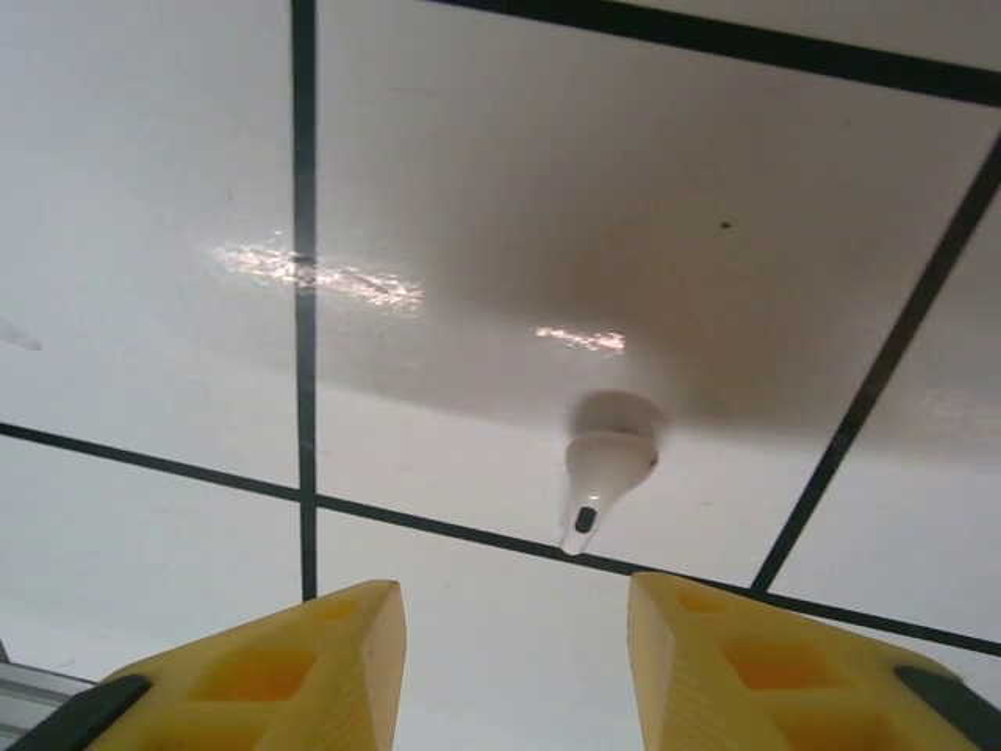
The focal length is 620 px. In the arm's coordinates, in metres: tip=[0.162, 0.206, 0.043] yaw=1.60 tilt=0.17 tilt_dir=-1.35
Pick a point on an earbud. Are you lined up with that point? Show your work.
Earbud: at (610, 462)
Where the gripper would land: (540, 471)
Offset right in the picture ≈ 0.013 m
Offset up in the picture ≈ 0.007 m
Picture right, in the arm's axes = (cos(yaw), sin(yaw)) = (cos(1.60), sin(1.60)) = (-0.029, 1.000)
Picture up, in the arm's axes = (-sin(yaw), cos(yaw)) = (-1.000, -0.029)
Move = offset right × picture right + offset up × picture up = 0.013 × (-0.029, 1.000) + 0.007 × (-1.000, -0.029) = (-0.007, 0.013) m
Goal = tip + move = (0.162, 0.206) + (-0.007, 0.013) = (0.155, 0.219) m
Distance to move = √((-0.007)² + 0.013²) = 0.015 m
Lined up (within 0.02 m)? 0.015 < 0.02, so yes
